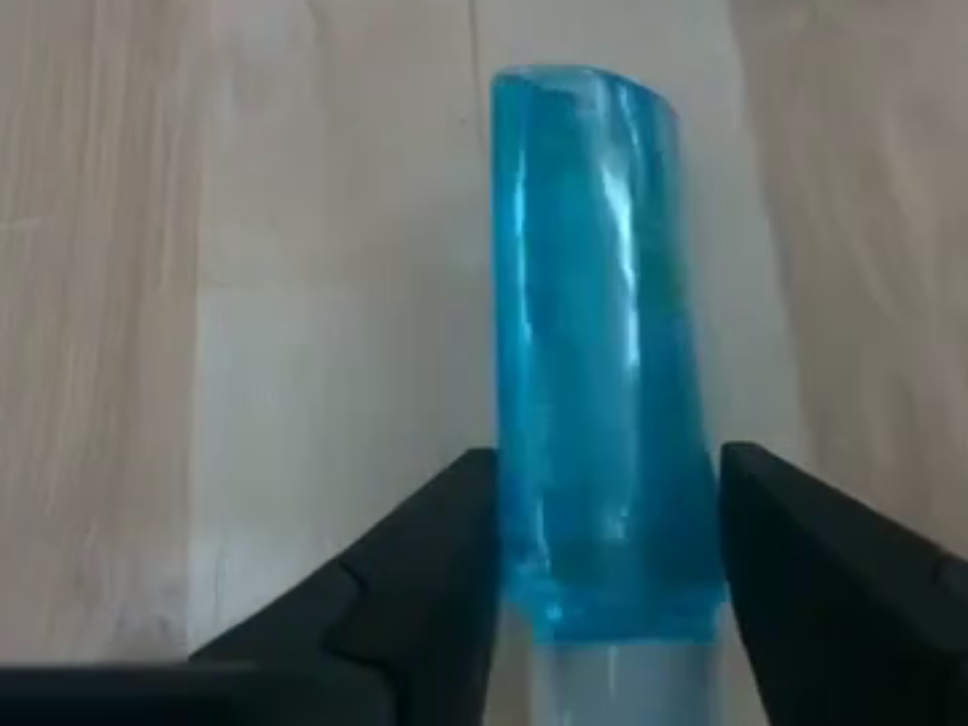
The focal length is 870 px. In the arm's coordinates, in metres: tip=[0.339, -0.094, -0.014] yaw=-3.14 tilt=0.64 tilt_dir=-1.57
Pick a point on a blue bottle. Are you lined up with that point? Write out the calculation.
Blue bottle: pixel (590, 340)
Spot straight below the gripper: (618, 472)
Offset right in the picture ≈ -0.005 m
Offset up in the picture ≈ 0.013 m
Picture right, in the arm's axes = (cos(yaw), sin(yaw)) = (cos(-3.14), sin(-3.14)) = (-1.000, -0.002)
Picture up, in the arm's axes = (-sin(yaw), cos(yaw)) = (0.002, -1.000)
Move = offset right · picture right + offset up · picture up = -0.005 · (-1.000, -0.002) + 0.013 · (0.002, -1.000) = (0.005, -0.013) m
Target = tip + move = (0.339, -0.094) + (0.005, -0.013) = (0.344, -0.107) m
Length of the move = √(0.005² + (-0.013)²) = 0.014 m
Lined up (within 0.02 m)? 0.014 < 0.02, so yes
